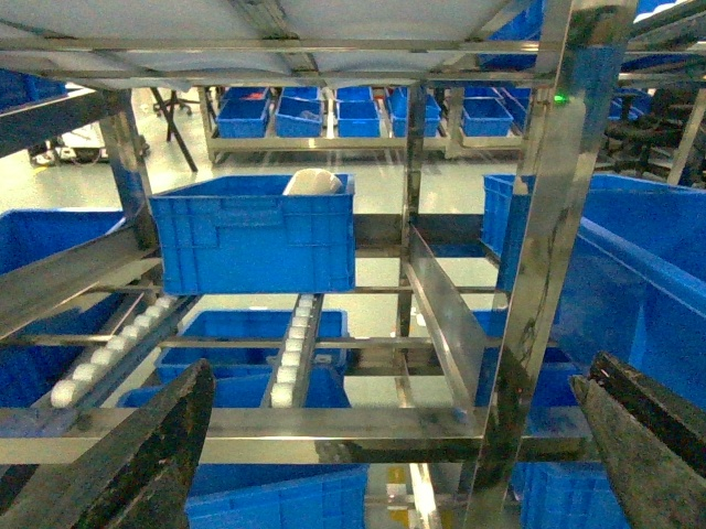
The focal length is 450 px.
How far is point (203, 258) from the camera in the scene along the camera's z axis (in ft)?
2.31

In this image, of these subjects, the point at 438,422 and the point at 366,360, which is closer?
the point at 438,422

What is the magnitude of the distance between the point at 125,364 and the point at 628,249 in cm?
59.1

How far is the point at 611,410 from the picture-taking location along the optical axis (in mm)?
92

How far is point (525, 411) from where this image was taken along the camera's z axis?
16.08 inches

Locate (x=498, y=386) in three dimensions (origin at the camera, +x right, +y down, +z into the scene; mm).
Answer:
(116, 97, 391)

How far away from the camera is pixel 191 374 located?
90 millimetres

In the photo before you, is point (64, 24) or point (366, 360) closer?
point (64, 24)

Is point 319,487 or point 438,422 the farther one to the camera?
point 319,487

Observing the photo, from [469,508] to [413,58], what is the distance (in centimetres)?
55.5

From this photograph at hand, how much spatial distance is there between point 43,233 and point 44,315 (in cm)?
56.8

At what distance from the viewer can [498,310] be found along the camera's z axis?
399 millimetres

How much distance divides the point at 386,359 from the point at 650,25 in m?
1.06

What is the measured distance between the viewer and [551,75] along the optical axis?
0.27 metres

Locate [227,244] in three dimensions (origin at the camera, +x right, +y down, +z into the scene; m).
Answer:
(-0.213, -0.050, 0.697)

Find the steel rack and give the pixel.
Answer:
[546,220]

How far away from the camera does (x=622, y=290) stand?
15.96 inches

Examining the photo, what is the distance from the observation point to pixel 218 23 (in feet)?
1.34
